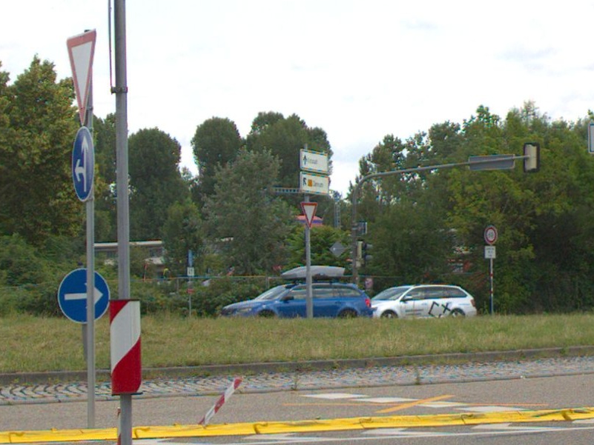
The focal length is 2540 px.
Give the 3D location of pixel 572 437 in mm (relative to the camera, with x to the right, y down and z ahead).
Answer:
(2178, 1688, 20004)

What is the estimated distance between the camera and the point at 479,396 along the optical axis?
81.0 ft

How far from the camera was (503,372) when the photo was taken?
27.7 meters

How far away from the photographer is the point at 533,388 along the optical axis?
26.1m

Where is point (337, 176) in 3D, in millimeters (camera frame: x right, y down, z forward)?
(1112, -1255, 70107)

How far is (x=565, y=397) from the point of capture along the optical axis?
2472cm

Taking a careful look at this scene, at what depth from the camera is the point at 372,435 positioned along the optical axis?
66.7 feet

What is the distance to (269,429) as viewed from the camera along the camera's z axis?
20.1 meters

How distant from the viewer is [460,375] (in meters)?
27.4

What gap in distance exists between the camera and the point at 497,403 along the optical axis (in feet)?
77.7

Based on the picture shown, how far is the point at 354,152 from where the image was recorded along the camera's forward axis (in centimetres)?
7109
